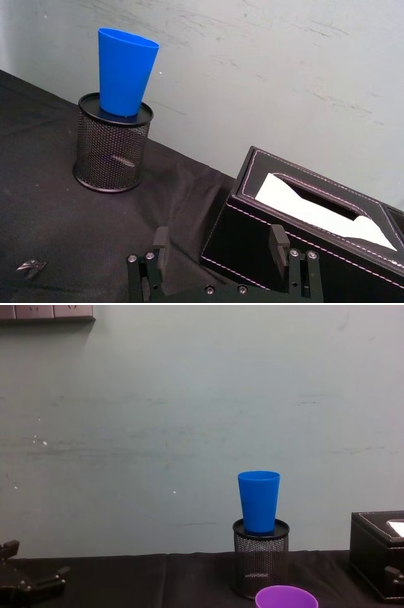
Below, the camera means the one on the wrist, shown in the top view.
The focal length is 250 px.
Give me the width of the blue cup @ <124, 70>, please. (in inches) 2.0 in wide.
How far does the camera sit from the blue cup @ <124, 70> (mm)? The camera is 247 mm from the blue cup @ <124, 70>.
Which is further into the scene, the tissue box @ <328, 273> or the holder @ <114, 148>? The holder, by depth.
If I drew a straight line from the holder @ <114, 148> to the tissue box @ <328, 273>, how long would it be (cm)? ~23.8 cm
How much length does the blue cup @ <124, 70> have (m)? close to 0.093 m
